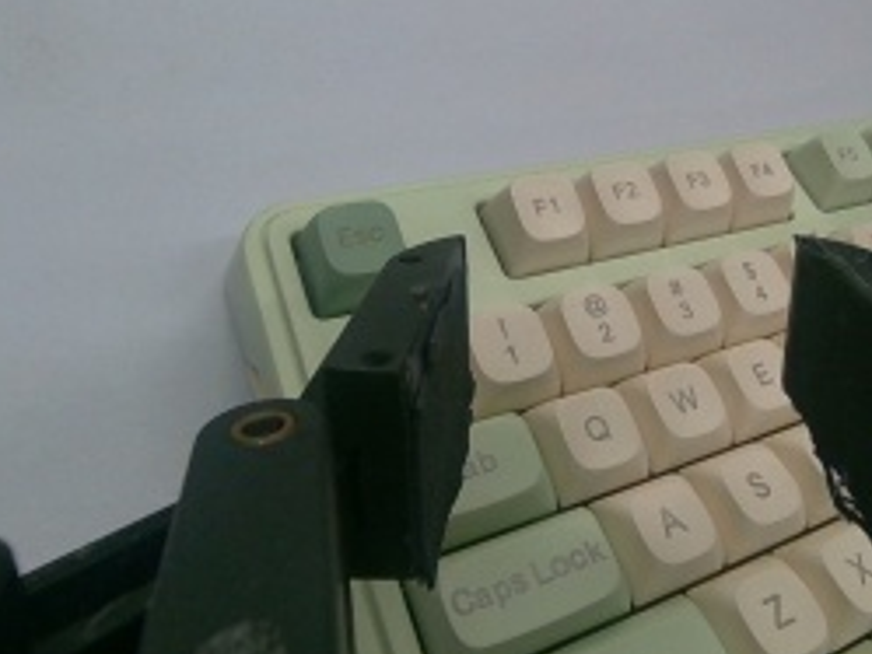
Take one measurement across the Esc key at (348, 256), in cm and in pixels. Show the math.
Real size ≈ 2.0 cm
Edges: (299, 273), (402, 239)
Size in the image = √((402 − 299)² + (273 − 239)²) = 108 px
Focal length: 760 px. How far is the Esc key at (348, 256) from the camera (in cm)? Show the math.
Depth = focal length × real size / size in the image = 760 × 2.0 / 108 = 14.1 cm
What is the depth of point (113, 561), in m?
0.062
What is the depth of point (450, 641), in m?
0.105
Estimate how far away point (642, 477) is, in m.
0.133
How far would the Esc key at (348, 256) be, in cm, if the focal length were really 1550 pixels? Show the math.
Depth = focal length × real size / size in the image = 1550 × 2.0 / 108 = 28.7 cm
